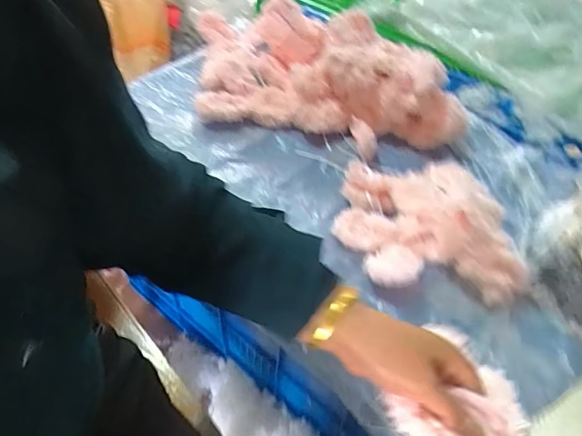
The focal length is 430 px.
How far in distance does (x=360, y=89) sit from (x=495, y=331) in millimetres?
421

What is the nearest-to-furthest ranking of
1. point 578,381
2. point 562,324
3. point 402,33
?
1. point 578,381
2. point 562,324
3. point 402,33

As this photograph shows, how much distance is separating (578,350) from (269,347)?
0.470m

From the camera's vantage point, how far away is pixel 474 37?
932mm

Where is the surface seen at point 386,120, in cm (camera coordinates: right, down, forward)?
(16.5, -16.8, 72.9)

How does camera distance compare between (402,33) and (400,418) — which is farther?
(402,33)

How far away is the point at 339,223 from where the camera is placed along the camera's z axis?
58.8 cm

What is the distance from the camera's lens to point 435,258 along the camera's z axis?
1.913 feet

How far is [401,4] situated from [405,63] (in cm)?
39.9

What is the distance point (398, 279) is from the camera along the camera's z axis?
529 mm

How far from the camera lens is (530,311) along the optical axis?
1.801 feet

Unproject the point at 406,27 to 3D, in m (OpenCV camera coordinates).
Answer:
(0.267, -0.441, 0.976)

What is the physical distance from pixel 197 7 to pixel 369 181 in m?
0.674

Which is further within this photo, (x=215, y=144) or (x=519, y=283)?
(x=215, y=144)

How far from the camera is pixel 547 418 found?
447 mm

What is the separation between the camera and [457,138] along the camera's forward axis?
72.3 cm

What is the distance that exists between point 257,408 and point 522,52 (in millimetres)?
939

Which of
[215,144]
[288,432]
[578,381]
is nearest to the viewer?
[578,381]

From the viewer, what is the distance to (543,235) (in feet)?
1.954

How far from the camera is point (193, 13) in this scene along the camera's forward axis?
1.051 meters

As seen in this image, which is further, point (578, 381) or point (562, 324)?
point (562, 324)

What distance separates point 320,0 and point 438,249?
0.753m

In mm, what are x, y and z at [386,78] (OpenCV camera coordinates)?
(157, -231, 696)
